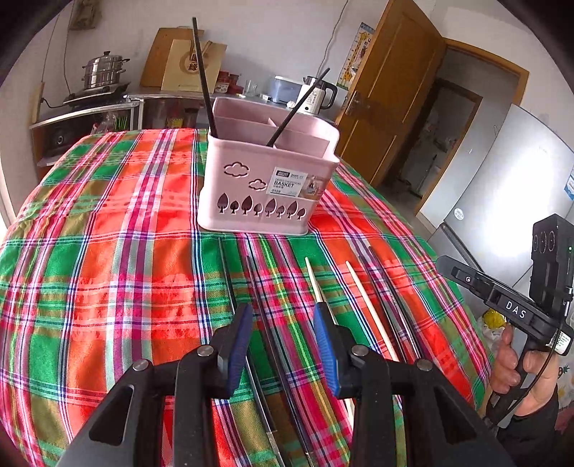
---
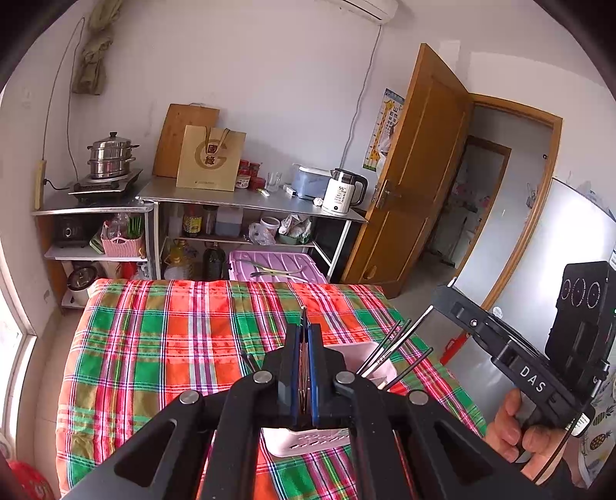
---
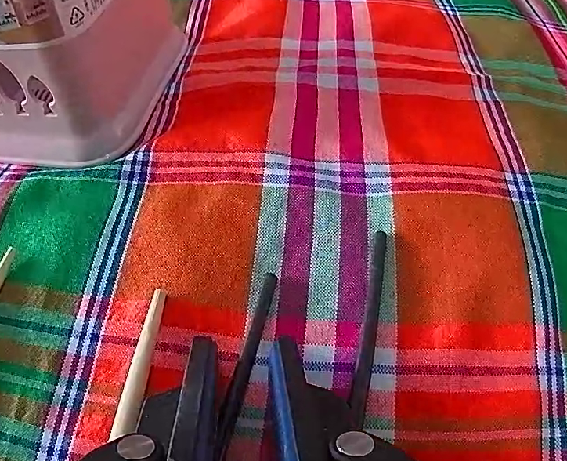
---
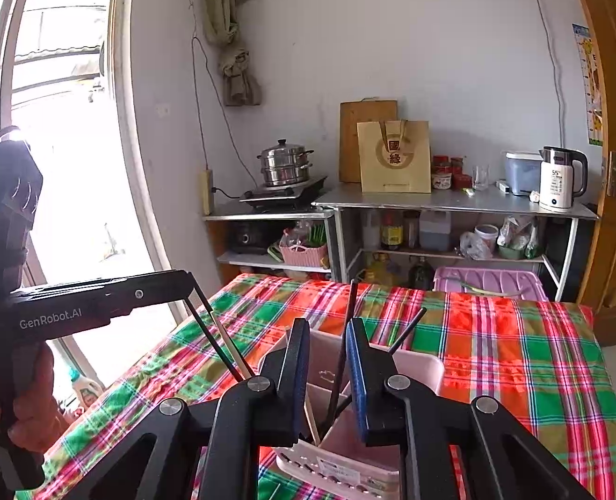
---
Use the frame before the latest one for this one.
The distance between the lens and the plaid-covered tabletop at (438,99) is 186mm.
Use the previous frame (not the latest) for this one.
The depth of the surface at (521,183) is 157mm.
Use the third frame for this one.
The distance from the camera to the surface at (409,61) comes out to 203mm.
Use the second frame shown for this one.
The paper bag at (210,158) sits 998mm from the camera.
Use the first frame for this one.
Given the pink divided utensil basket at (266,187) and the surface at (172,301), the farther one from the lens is the pink divided utensil basket at (266,187).
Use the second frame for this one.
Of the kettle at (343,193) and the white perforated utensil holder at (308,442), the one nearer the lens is the white perforated utensil holder.
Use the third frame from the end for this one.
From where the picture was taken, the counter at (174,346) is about 349mm away.
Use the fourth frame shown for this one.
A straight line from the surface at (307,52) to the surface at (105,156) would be 1222mm long.
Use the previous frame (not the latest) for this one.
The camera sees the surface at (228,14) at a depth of 231mm.
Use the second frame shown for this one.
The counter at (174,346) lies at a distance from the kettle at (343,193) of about 1068mm.
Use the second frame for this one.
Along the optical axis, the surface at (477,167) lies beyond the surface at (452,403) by 2160mm.
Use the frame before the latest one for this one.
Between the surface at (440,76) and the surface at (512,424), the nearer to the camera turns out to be the surface at (512,424).
